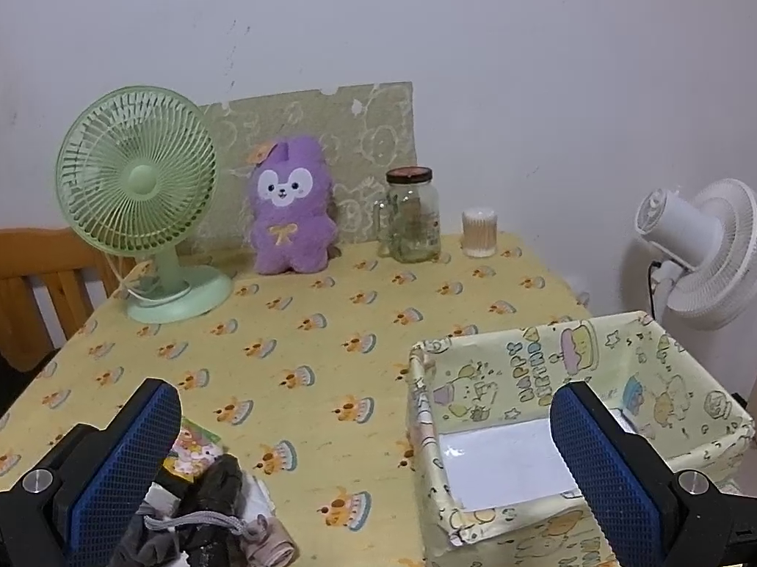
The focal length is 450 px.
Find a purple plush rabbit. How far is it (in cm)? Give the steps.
Position in the image: (293, 232)
Edges: (291, 137), (294, 270)
Span in the image = sqrt((294 - 291)**2 + (270 - 137)**2) = 133 px
True span ~ 22.2 cm
Depth = focal length * true span / span in the image = 450 * 22.2 / 133 = 75.1 cm
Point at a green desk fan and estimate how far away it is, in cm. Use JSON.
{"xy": [138, 162], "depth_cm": 48.1}
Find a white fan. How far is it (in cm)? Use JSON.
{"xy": [717, 238], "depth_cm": 62.3}
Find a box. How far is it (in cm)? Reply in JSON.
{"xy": [480, 394], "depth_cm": 32.5}
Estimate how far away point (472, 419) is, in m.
0.332
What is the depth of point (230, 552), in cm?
22.0
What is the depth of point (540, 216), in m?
0.818
